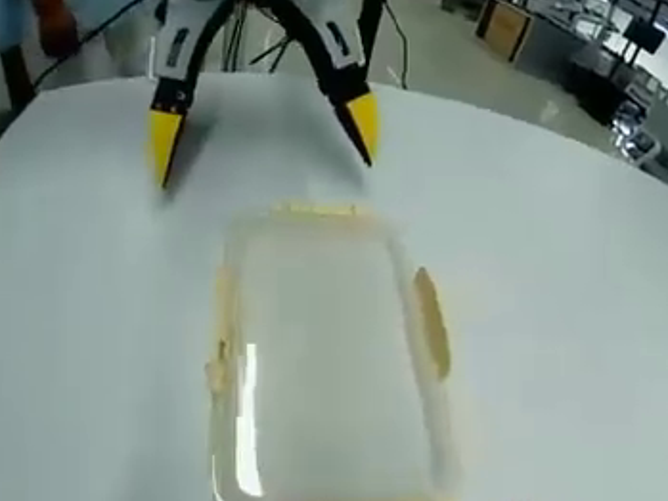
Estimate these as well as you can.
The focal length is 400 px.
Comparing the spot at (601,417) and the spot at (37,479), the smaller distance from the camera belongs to the spot at (37,479).
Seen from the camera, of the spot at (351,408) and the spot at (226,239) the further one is the spot at (226,239).
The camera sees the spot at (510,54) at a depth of 400.5 centimeters.
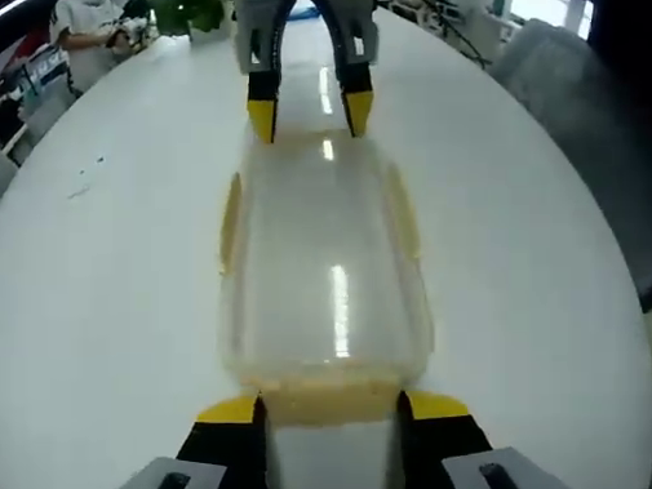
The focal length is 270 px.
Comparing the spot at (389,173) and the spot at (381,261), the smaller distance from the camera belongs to the spot at (381,261).
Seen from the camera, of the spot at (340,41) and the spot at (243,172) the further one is the spot at (243,172).
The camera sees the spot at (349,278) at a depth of 15.3 centimeters.
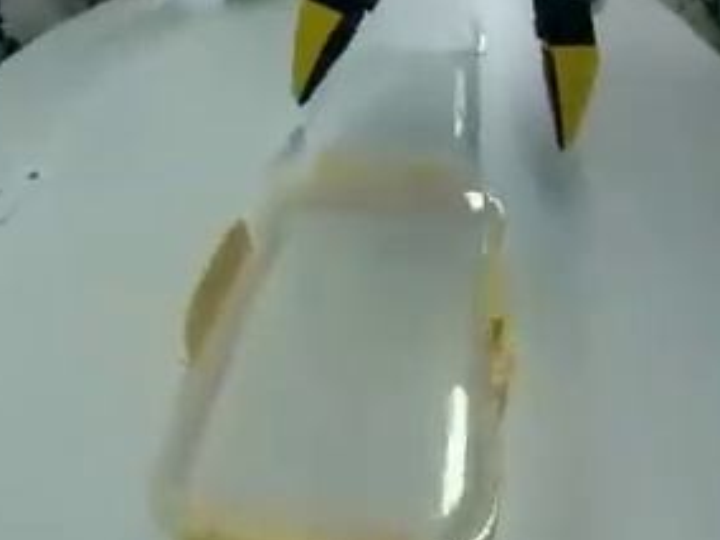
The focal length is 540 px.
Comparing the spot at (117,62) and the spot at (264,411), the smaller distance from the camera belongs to the spot at (264,411).
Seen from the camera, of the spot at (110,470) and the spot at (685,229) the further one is the spot at (685,229).
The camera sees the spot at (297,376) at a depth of 18.8 centimeters.
